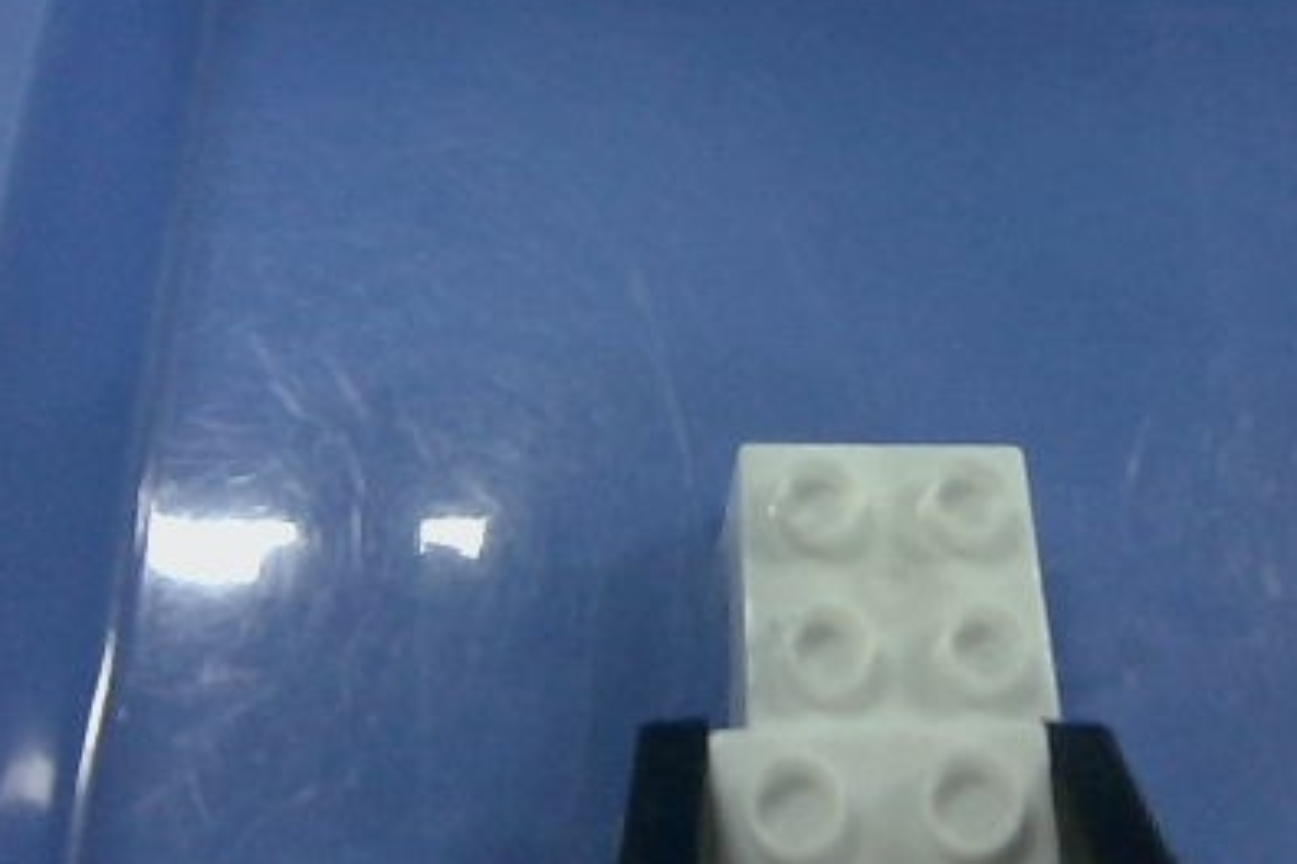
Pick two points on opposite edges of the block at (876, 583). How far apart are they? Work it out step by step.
Real span ≈ 3.2 cm
Edge pixels: (741, 585), (1039, 581)
Apparent span = √((1039 - 741)² + (585 - 581)²) = 298 px
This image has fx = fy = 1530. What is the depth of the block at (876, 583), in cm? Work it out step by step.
Distance from the camera = focal length · real span / apparent span = 1530 · 3.2 / 298 = 16.4 cm
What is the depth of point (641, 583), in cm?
18.0
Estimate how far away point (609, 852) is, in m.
0.164
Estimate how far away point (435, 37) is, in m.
0.219
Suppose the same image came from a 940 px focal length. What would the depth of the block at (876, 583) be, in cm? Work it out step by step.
Distance from the camera = focal length · real span / apparent span = 940 · 3.2 / 298 = 10.1 cm
